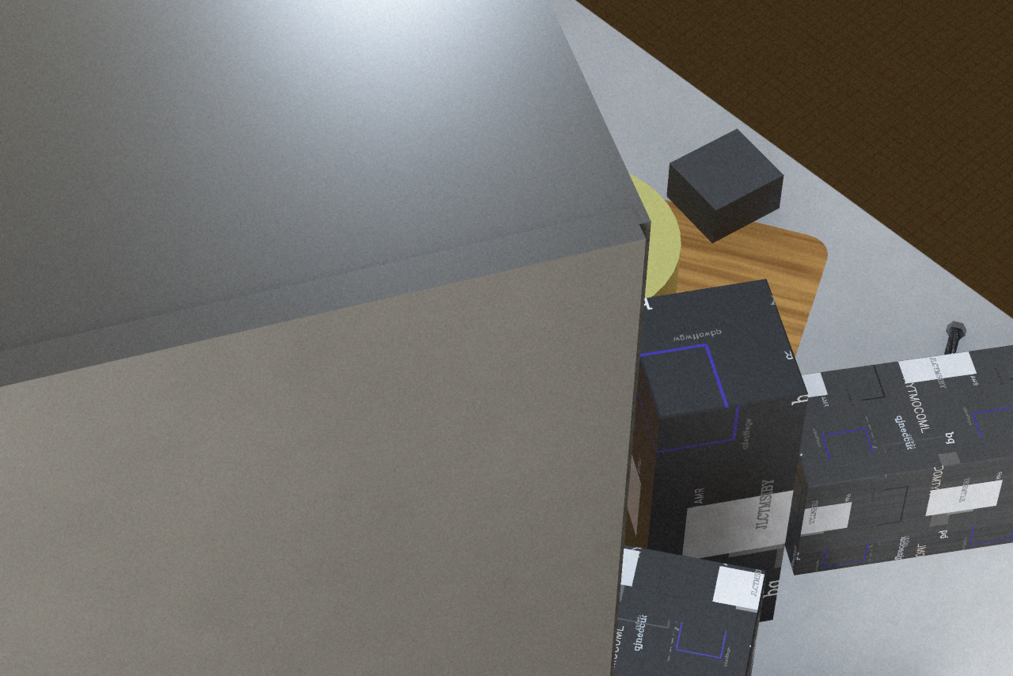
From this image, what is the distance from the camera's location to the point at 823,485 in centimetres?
142.0

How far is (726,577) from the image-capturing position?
1231 millimetres

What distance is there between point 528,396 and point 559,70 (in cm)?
9.0

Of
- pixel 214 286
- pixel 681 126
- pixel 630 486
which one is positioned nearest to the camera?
pixel 214 286

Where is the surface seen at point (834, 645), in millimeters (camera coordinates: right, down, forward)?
(164, 153, 1452)

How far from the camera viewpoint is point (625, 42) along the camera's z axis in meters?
1.718

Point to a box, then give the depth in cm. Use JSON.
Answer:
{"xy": [716, 430], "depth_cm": 132.4}

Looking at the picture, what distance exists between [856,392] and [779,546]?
0.098m

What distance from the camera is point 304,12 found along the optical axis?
0.810m

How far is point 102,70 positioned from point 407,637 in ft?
0.642

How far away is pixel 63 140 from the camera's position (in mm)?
777

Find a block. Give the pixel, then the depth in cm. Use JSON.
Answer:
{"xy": [724, 185], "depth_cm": 160.9}

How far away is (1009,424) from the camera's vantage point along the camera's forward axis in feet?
4.740

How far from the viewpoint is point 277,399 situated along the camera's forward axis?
2.498 ft

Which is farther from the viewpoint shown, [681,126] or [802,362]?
[681,126]

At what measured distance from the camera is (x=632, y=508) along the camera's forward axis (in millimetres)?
1406

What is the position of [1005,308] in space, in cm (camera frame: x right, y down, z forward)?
(42.6, -2.5, 248.4)

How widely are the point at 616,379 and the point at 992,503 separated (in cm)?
69.7
